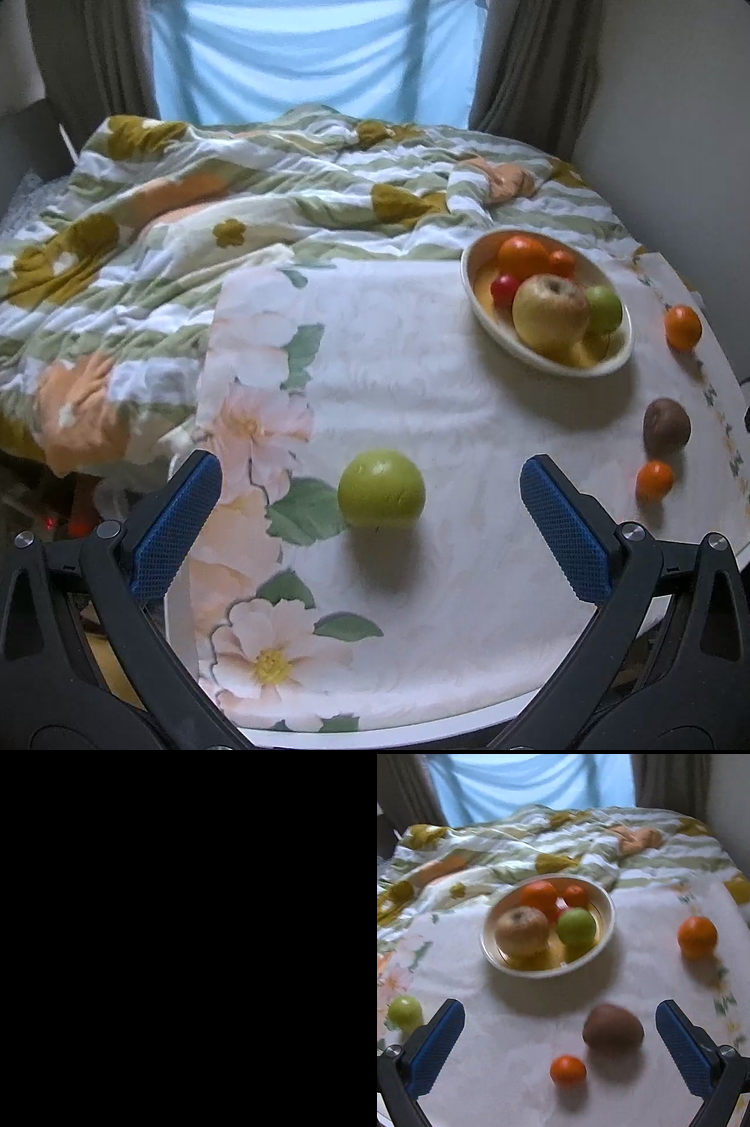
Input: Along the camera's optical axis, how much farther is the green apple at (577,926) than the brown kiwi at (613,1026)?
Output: By about 2.9 inches.
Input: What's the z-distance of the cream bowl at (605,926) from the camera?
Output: It's 12.6 inches away.
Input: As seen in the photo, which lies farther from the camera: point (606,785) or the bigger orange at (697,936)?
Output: Point (606,785), it's more distant.
